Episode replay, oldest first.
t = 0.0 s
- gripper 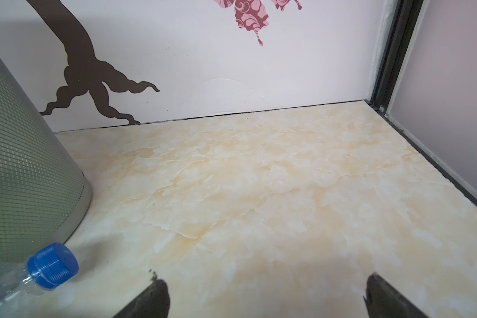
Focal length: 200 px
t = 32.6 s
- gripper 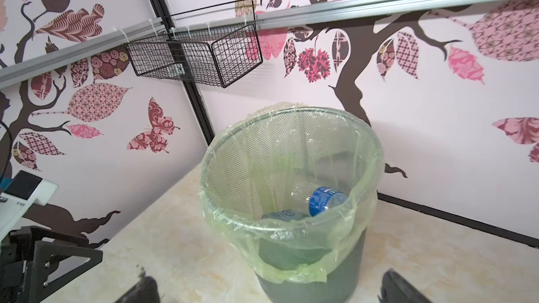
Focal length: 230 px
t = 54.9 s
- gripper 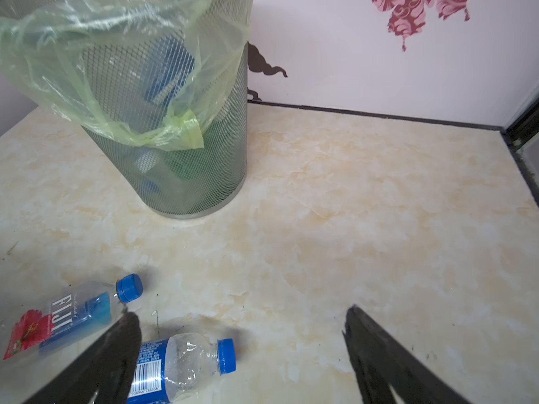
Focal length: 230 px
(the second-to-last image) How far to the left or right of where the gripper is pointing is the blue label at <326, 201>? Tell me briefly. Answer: It's 0.106 m to the right.
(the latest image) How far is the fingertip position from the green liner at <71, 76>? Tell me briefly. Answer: 0.198 m.
